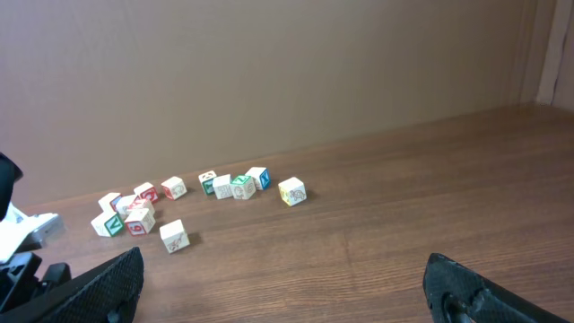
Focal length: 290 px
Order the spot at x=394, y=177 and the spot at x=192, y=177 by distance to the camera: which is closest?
It looks like the spot at x=394, y=177 is nearer.
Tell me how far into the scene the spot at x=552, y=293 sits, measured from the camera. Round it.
Looks like 10 inches.
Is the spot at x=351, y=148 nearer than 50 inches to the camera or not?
Yes.
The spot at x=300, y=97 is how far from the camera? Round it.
I'd estimate 23 inches.
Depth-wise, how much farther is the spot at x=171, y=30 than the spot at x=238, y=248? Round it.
Close to 5 inches.
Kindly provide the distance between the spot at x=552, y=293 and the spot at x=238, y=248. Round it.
Somewhere around 13 inches.
